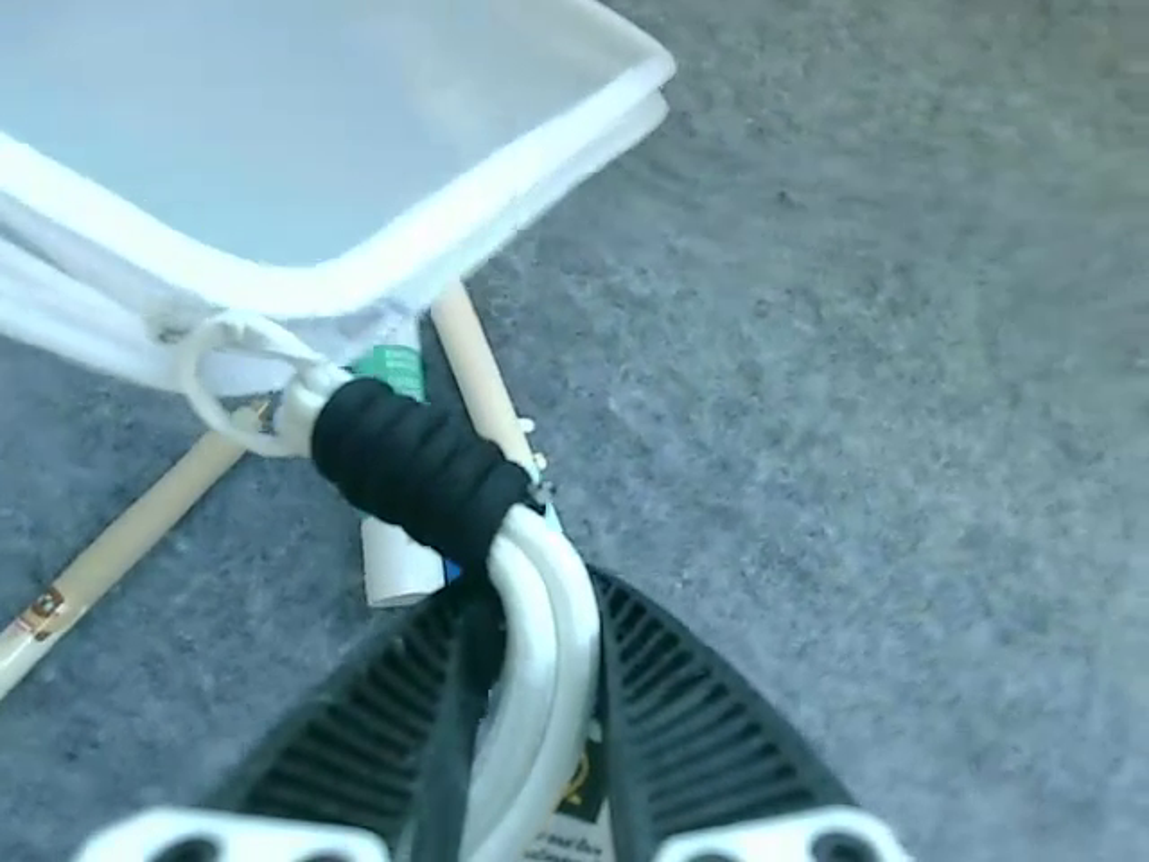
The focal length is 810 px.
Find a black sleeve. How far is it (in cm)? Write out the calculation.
Location: (417, 467)
Edges: (321, 413), (504, 517)
Size in the image = sqrt((504 - 321)^2 + (517 - 413)^2) = 210 px
True size ≈ 3.0 cm
Distance from the camera = focal length * true size / size in the image = 810 * 3.0 / 210 = 11.6 cm
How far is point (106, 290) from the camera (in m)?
0.122
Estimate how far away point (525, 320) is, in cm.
24.5
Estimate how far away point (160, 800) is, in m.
0.193
